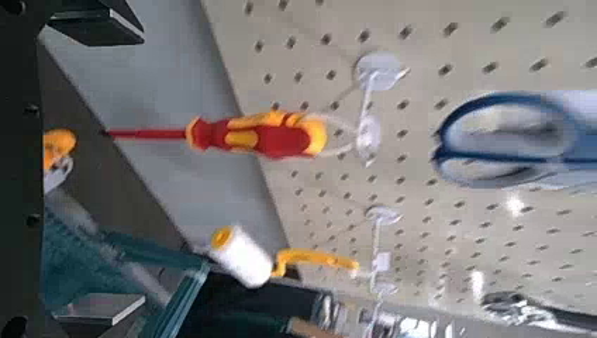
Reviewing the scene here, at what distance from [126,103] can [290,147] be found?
0.306 m

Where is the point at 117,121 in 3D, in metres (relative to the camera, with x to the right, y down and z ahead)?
(-0.254, -0.071, 0.422)

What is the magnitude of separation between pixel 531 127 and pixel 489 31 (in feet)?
0.279

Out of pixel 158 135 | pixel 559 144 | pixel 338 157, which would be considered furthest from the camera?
pixel 338 157

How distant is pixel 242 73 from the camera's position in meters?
0.275

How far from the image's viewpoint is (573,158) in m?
0.148

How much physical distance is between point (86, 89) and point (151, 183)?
175 millimetres

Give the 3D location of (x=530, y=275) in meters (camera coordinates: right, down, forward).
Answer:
(0.268, 0.120, 0.354)

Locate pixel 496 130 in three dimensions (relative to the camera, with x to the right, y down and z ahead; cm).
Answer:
(10.3, -2.2, 15.9)

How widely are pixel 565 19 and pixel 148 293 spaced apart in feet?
1.446

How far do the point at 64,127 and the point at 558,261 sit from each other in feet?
2.002

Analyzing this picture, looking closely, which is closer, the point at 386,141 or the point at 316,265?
the point at 386,141

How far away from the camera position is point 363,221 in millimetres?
370

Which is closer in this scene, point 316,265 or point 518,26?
point 518,26

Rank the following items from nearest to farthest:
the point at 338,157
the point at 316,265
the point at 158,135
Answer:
the point at 158,135 → the point at 338,157 → the point at 316,265

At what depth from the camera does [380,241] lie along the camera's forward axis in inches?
15.29

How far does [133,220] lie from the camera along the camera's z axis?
0.506m

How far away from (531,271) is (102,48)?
548mm

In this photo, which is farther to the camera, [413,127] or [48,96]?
[48,96]

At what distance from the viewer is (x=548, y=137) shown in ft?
0.482

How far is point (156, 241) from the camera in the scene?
557 millimetres

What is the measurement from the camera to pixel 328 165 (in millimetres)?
322

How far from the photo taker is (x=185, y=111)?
0.370m
